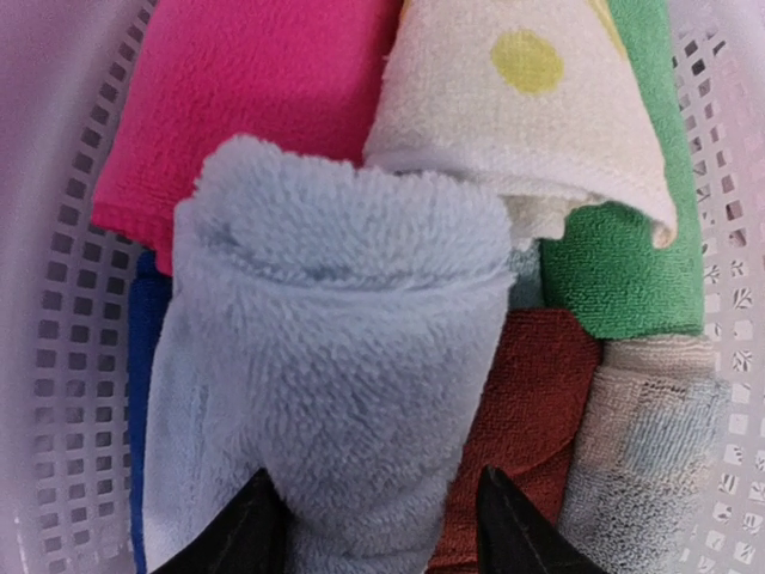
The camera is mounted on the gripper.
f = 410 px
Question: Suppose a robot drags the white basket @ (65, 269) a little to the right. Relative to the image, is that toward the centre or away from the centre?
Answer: toward the centre

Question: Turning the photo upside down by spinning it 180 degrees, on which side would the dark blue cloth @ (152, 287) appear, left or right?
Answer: right

